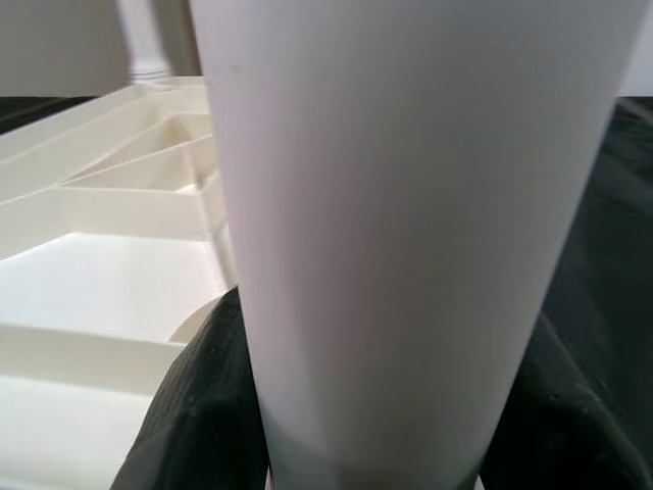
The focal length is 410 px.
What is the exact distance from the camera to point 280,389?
0.06 meters

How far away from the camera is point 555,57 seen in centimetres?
4.4

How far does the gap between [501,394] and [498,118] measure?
37 mm

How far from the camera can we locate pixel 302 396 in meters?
0.06

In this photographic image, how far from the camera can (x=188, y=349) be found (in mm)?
64

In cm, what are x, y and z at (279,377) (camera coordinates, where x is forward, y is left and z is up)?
(5.7, 0.7, -1.9)

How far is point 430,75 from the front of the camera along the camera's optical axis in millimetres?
44

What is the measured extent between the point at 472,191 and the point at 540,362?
1.05 inches

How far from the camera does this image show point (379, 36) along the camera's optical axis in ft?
0.14

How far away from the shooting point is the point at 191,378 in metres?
0.06

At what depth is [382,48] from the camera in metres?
0.04

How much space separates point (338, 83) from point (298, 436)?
0.157 feet

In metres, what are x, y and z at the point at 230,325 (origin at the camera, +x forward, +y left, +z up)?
(0.065, 0.016, -0.013)

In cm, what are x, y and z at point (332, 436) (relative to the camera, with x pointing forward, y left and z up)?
(5.6, -0.1, -2.7)

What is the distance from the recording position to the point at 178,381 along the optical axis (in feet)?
0.19

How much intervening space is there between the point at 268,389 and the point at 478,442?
0.101ft
